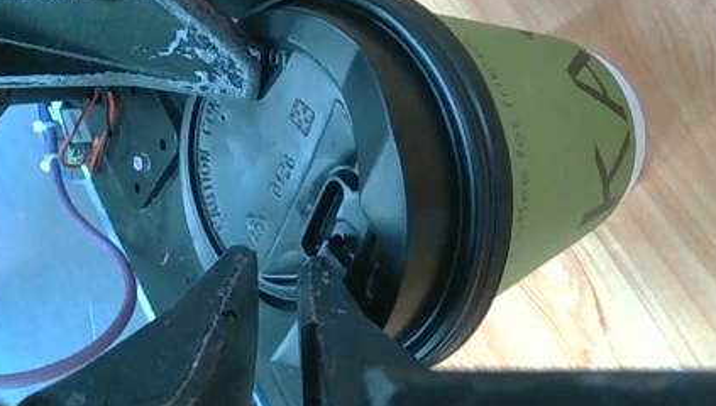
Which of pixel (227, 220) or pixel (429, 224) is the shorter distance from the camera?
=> pixel (429, 224)
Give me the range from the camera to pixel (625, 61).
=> 22.3 cm
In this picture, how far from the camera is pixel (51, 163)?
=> 48.5 cm
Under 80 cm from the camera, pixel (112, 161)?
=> yes
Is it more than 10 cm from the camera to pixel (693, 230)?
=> yes
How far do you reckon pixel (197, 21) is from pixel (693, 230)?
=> 15.6 cm
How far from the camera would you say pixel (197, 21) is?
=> 14.3 cm
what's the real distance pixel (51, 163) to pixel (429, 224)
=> 41.6 cm
